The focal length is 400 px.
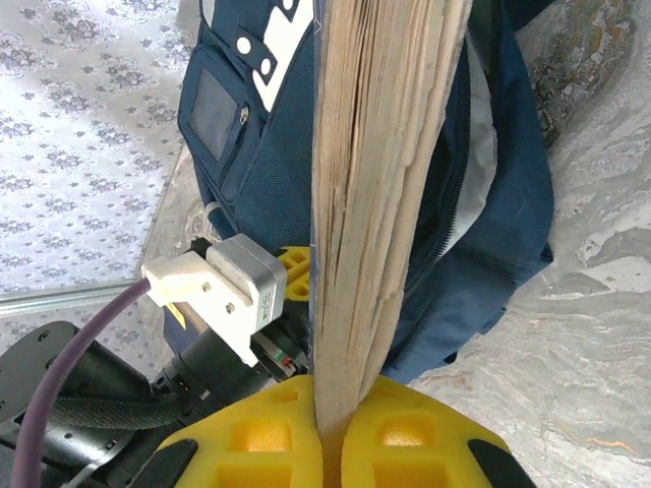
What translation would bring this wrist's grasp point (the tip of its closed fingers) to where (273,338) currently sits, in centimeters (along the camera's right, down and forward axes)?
(-2.8, 1.2, 10.6)

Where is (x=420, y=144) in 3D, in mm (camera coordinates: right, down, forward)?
(15, -16, 63)

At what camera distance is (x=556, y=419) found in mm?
250

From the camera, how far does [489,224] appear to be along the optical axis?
22.9 cm

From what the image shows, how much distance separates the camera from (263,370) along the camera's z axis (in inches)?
9.01

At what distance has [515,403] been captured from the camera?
10.61 inches

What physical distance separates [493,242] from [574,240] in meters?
0.049

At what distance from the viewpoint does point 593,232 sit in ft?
0.740

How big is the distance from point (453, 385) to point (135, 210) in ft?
2.373

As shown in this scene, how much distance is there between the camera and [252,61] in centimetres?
34.1

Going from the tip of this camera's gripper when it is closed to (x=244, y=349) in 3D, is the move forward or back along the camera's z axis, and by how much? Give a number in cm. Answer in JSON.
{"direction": "forward", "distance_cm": 9.8}

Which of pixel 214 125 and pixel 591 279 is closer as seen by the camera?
pixel 591 279

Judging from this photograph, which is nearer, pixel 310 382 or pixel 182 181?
pixel 310 382

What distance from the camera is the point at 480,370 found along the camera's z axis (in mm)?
287

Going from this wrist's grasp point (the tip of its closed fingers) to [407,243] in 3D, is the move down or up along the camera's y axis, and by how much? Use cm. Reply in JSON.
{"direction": "up", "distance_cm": 3.6}

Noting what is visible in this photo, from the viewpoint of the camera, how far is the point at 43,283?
87.3 centimetres

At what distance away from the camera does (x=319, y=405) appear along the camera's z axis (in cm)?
7.3

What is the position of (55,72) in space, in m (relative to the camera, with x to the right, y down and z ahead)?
(-0.360, -0.226, 0.520)

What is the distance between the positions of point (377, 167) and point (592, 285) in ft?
0.733

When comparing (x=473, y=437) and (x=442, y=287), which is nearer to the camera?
(x=473, y=437)

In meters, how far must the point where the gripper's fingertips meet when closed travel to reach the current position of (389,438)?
0.025

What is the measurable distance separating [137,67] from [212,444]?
2.056ft

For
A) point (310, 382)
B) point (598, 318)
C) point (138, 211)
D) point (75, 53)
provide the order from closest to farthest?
point (310, 382)
point (598, 318)
point (75, 53)
point (138, 211)

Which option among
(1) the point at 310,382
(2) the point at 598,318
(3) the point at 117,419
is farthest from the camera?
(2) the point at 598,318

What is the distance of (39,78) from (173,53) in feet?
0.574

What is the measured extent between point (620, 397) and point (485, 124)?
172mm

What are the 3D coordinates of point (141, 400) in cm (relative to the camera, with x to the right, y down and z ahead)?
(-9.2, 7.8, 19.6)
